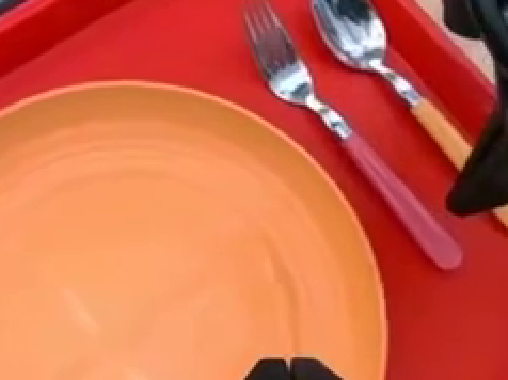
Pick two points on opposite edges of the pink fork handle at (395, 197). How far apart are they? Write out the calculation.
Physical size ≈ 9.6 cm
Edge pixels: (345, 141), (457, 266)
Apparent size = √((457 - 345)² + (266 - 141)²) = 168 px
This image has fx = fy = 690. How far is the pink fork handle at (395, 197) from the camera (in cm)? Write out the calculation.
Distance from the camera = focal length · physical size / apparent size = 690 · 9.6 / 168 = 39.4 cm
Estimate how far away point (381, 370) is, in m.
0.342
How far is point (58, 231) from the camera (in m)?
0.360
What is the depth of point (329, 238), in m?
0.367
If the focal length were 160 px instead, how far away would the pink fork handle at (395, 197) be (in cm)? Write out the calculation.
Distance from the camera = focal length · physical size / apparent size = 160 · 9.6 / 168 = 9.1 cm
